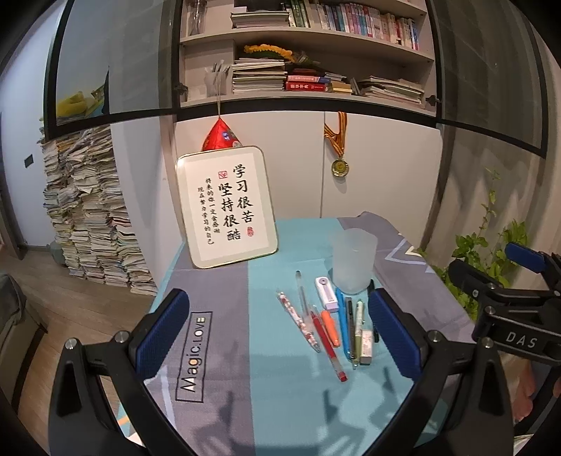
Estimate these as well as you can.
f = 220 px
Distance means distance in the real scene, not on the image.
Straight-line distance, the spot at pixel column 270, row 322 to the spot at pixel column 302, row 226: 31.2 centimeters.
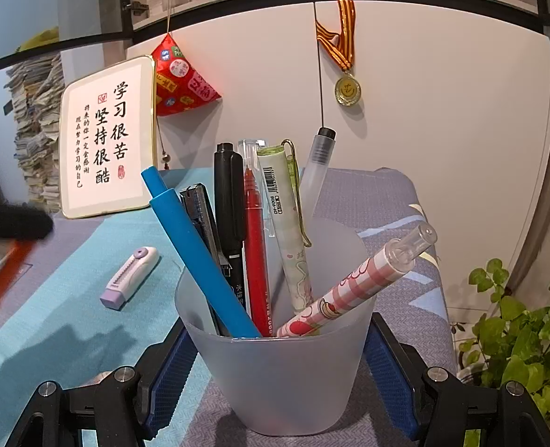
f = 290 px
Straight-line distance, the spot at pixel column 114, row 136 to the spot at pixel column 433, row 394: 45.9 centimeters.
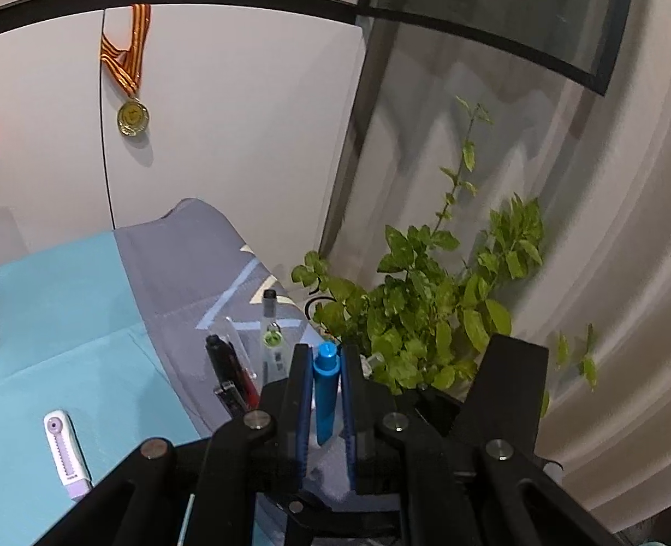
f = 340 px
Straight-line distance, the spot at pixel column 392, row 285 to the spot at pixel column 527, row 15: 52.4 centimeters.
